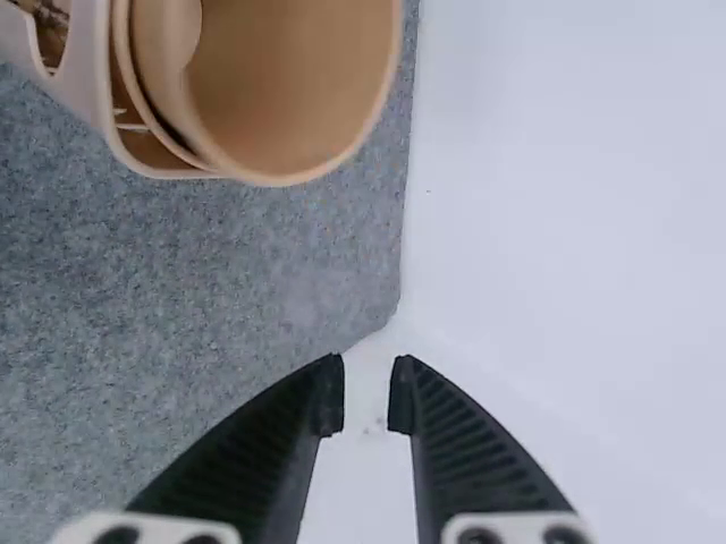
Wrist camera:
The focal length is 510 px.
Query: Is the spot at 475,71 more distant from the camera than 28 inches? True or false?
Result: False.
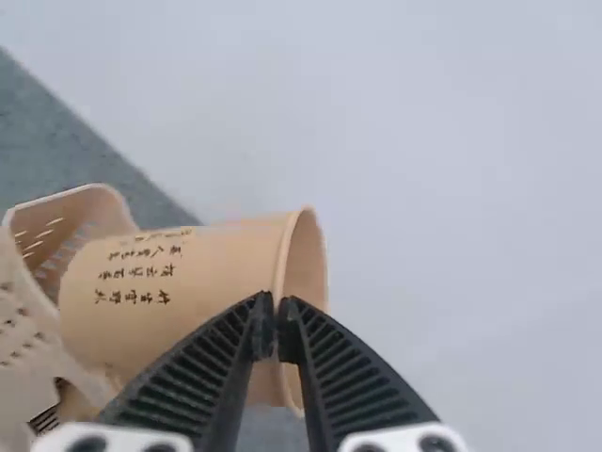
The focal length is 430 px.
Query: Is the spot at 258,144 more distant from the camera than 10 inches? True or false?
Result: True.
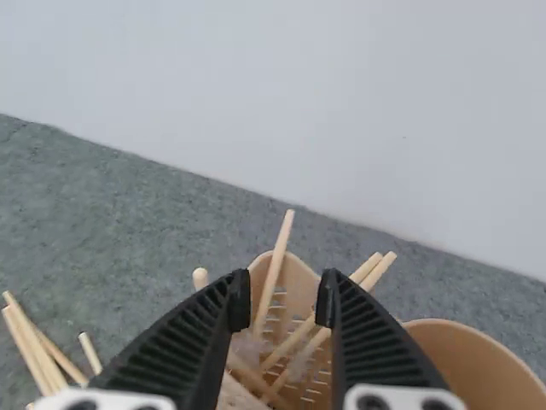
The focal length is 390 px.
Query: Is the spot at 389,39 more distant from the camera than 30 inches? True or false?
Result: False.
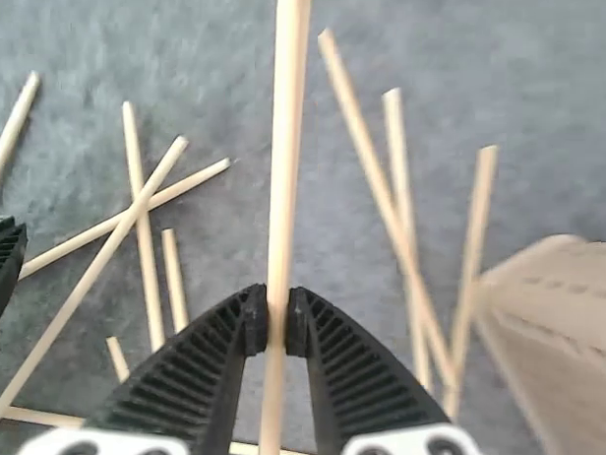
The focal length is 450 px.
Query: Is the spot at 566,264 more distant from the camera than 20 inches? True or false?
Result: False.
